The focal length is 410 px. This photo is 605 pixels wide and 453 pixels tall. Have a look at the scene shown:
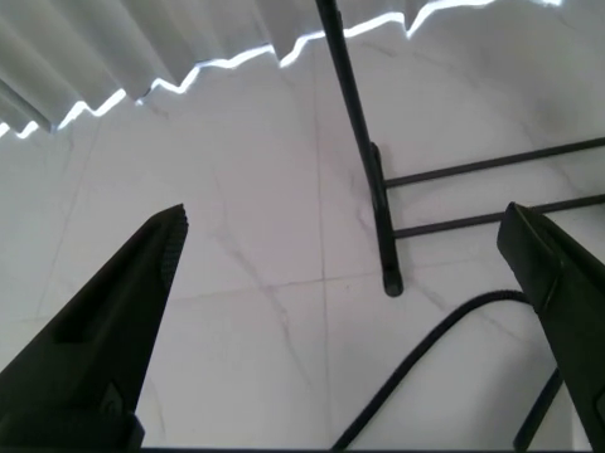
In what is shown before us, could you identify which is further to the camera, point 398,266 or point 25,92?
point 25,92

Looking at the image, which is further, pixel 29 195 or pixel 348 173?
pixel 29 195

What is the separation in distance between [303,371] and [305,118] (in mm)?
707

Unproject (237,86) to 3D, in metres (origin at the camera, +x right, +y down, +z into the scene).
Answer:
(-0.210, -0.459, 1.348)

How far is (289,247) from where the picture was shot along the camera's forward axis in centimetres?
99.0

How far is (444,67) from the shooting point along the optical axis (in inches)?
45.05

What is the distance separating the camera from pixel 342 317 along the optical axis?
2.843 feet

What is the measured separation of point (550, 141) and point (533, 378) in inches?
21.32

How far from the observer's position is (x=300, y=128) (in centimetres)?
118.1

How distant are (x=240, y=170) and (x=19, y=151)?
0.92 meters

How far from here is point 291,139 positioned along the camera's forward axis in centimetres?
117.0

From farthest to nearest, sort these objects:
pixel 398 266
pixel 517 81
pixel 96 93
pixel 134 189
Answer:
pixel 96 93, pixel 134 189, pixel 517 81, pixel 398 266

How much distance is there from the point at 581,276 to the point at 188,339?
89.1 centimetres

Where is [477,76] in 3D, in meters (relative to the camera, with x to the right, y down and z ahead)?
(0.471, -0.406, 1.096)

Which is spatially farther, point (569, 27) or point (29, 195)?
point (29, 195)

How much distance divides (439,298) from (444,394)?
0.600 feet

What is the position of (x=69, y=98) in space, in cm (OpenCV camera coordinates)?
(-82.0, -45.2, 146.1)

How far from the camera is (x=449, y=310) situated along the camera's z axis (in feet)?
2.67

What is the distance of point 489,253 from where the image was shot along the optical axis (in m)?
0.84

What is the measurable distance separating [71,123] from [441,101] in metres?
1.27

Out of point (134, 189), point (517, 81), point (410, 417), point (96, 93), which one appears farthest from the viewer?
point (96, 93)

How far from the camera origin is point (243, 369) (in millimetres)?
869

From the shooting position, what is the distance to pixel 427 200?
0.95 meters
